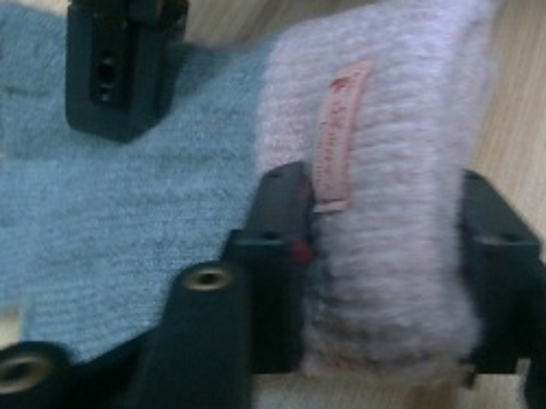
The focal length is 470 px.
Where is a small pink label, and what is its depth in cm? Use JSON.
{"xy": [339, 130], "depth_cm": 9.5}
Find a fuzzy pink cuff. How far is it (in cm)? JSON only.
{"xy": [387, 147], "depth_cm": 9.0}
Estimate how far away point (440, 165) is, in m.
0.09
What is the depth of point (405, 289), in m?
0.08
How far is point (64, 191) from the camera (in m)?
0.14
